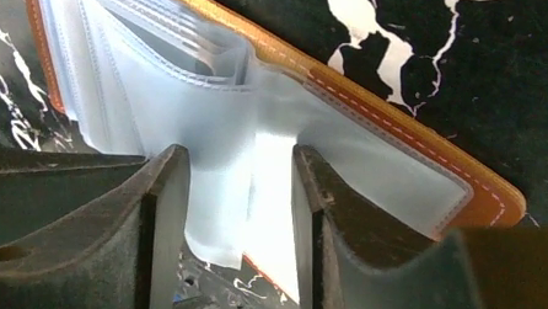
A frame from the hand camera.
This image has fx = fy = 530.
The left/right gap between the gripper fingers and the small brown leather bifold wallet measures 2.0 cm left.
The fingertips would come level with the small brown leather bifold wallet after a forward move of 2.2 cm.
